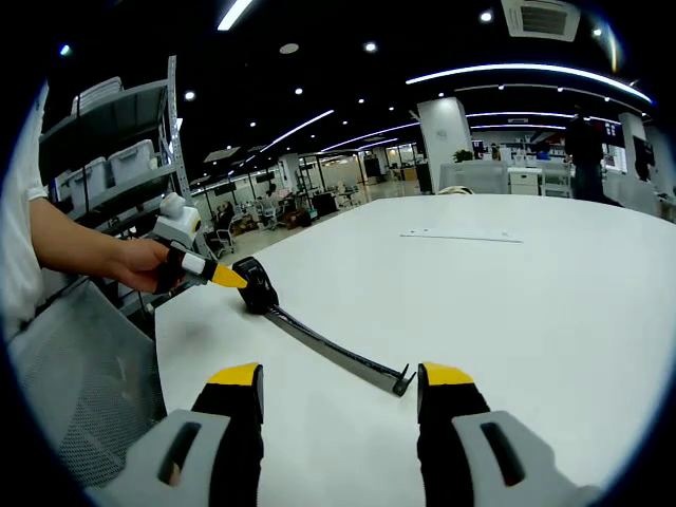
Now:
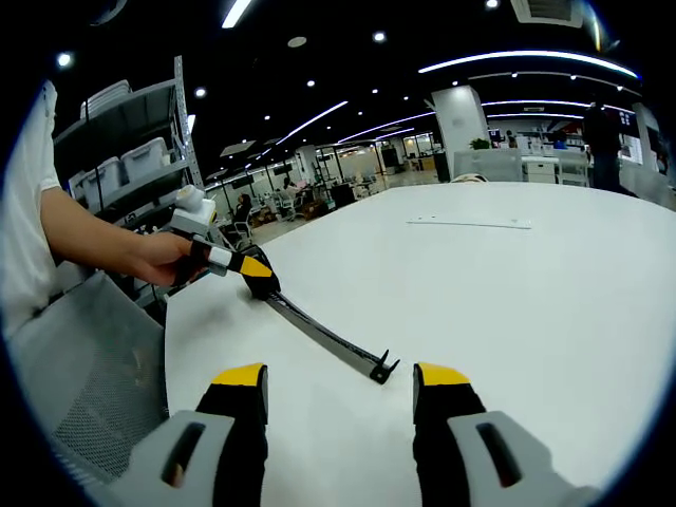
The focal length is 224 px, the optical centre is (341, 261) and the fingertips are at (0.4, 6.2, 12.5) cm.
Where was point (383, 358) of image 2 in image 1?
[404, 372]
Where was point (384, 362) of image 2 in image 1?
[404, 377]
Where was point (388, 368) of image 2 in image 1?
[406, 381]
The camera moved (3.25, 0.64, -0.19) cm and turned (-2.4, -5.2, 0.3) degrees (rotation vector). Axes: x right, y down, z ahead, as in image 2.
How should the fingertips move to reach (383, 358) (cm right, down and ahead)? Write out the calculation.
Match in image 1: (404, 372)
Lens distortion: too large to triangulate
Depth by eye ≈ 15.6 cm
Right of the camera ≈ 3.2 cm
Down from the camera ≈ 7.4 cm
Offset = (right, down, depth) − fingertips = (3.2, 7.4, 15.6) − (0.4, 6.2, 12.5) = (2.8, 1.2, 3.1) cm
Between the fingers? no
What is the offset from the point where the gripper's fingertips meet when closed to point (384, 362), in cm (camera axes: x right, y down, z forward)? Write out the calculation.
Match in image 1: (404, 377)
Lens distortion: too large to triangulate
Depth by eye ≈ 18.0 cm
Right of the camera ≈ 3.8 cm
Down from the camera ≈ 9.0 cm
Offset = (right, down, depth) − fingertips = (3.8, 9.0, 18.0) − (0.4, 6.2, 12.5) = (3.4, 2.8, 5.5) cm
Between the fingers? no
